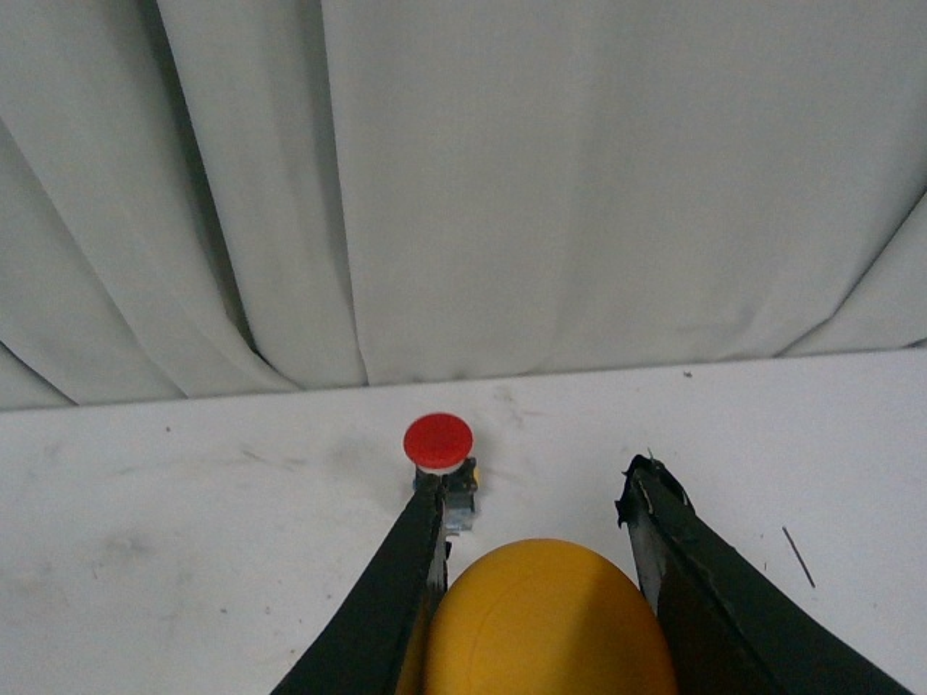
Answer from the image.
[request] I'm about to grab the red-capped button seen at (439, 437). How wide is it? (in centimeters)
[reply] 3.6 cm.
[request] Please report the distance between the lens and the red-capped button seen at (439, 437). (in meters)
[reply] 0.316 m.
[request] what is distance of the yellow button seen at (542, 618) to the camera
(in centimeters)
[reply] 7.7 cm.
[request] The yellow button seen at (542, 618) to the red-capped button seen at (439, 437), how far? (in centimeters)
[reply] 24.1 cm.
